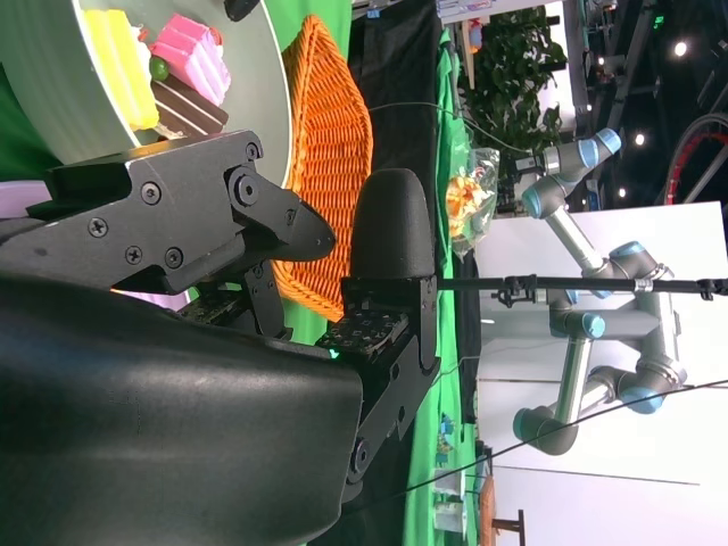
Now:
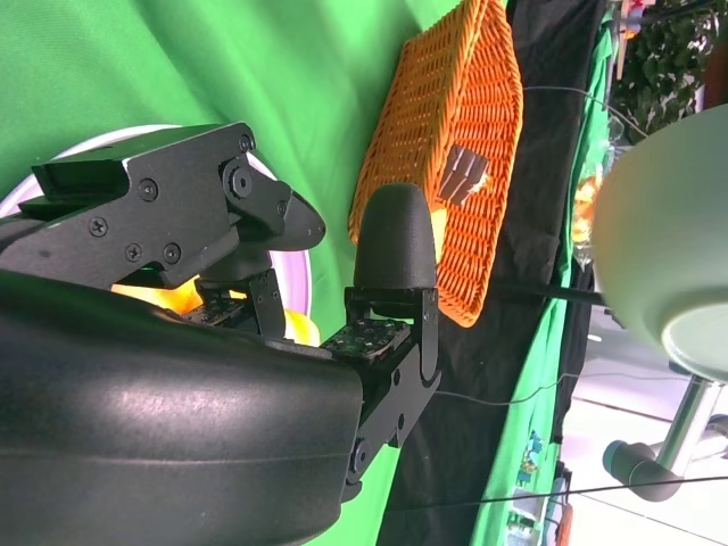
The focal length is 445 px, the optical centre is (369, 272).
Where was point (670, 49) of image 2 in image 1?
[510, 59]
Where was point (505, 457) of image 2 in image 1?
[421, 444]
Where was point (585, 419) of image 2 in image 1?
[493, 396]
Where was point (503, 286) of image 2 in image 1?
hidden
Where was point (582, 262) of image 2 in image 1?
[460, 254]
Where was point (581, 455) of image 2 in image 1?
[494, 430]
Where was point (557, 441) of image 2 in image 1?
[471, 422]
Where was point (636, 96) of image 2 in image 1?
[490, 102]
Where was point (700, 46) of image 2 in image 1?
[533, 55]
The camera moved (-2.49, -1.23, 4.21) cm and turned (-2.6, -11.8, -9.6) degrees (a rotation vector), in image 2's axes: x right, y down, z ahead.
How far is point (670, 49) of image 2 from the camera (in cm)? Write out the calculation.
Match in image 1: (510, 59)
Lens distortion: small
Without the rotation = (510, 59) rotated by (2.6, 11.8, 9.6) degrees = (666, 48)
Shift in x = 666 - 670 = -4 px, too small to triangulate
Depth ~ 388.1 cm
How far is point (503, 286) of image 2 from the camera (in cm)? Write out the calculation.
Match in image 1: hidden, so can't triangulate
Depth ~ 91.3 cm
